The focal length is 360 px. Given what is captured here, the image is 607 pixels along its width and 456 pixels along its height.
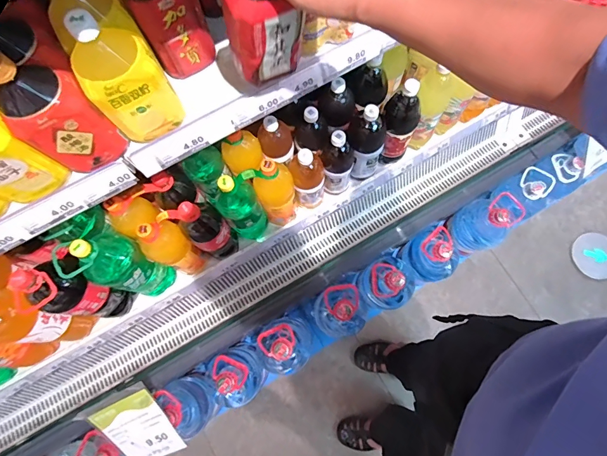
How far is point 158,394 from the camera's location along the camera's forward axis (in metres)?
0.910

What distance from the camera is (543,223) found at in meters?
1.288

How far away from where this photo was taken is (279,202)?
0.810 m

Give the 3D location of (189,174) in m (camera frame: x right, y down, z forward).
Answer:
(-0.248, -0.117, 0.807)

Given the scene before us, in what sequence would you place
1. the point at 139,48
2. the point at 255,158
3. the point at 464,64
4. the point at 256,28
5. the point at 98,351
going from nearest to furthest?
the point at 464,64, the point at 256,28, the point at 139,48, the point at 255,158, the point at 98,351

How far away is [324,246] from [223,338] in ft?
1.264

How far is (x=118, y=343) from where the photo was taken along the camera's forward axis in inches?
37.28

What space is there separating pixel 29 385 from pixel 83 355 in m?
0.128

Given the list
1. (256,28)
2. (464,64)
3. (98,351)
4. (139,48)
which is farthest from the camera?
(98,351)

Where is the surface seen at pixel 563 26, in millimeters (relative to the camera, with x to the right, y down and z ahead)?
(216, -167, 296)

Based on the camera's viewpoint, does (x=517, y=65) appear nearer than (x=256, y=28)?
Yes

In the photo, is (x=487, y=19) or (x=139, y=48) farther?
(x=139, y=48)

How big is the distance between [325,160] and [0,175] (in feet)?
1.869

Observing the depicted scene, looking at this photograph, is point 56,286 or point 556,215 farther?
point 556,215

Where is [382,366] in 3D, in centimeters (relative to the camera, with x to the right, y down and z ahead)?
(26.0, 45.6, 118.2)

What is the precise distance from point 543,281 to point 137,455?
4.570ft

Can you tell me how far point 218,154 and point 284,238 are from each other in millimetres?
278

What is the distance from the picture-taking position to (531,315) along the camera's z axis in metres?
1.297

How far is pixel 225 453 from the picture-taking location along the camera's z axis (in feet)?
3.867

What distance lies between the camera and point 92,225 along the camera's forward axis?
0.747 metres

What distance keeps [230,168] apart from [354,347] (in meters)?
0.749

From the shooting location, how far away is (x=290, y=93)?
0.625 m

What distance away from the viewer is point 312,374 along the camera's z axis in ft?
4.038
